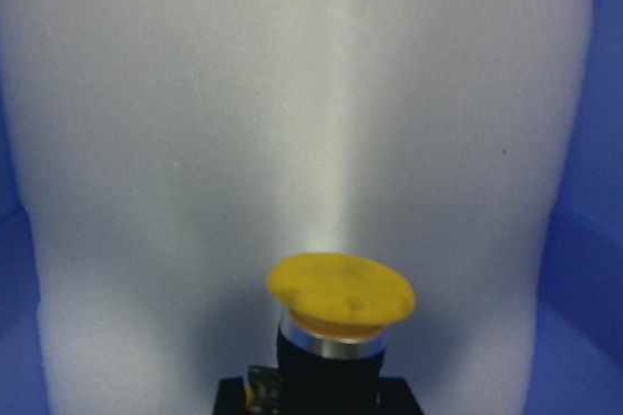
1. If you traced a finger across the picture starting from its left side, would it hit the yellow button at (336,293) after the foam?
yes
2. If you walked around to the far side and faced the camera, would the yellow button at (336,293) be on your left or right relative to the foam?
left
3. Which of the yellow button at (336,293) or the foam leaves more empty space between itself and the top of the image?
the yellow button
